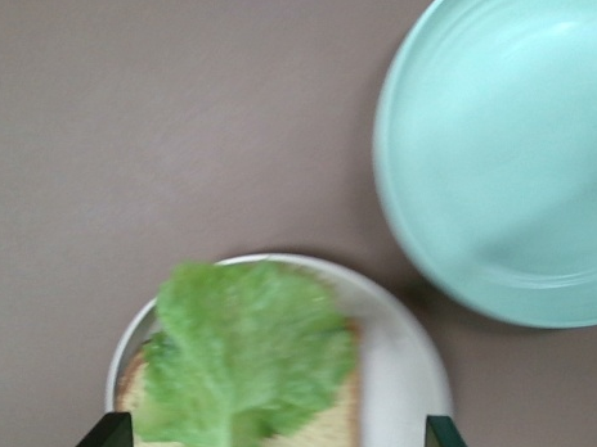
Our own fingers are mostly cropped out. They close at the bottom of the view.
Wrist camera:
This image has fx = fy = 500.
finger alignment to the mint-green plate at (x=550, y=144) (cm): 14 right; 10 up
lateral move to align with the lettuce at (x=252, y=353) (cm): 2 left
